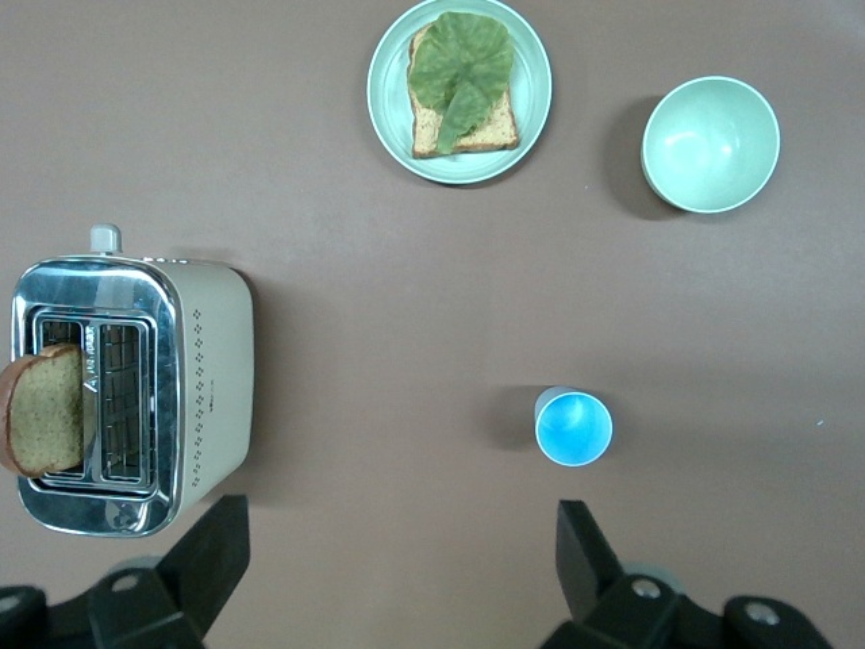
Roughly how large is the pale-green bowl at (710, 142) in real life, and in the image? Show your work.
True size ≈ 13.8 cm
Opposite edges: (641, 144), (780, 144)
Size in pixels = 780 - 641 = 139 px
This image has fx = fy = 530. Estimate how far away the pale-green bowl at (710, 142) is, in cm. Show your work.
Distance from the camera = focal length × true size / size in pixels = 530 × 13.8 / 139 = 52.6 cm
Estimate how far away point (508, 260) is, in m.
0.602
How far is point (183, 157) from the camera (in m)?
0.609
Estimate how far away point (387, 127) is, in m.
0.580
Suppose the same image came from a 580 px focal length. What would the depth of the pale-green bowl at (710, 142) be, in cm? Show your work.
Distance from the camera = focal length × true size / size in pixels = 580 × 13.8 / 139 = 57.6 cm
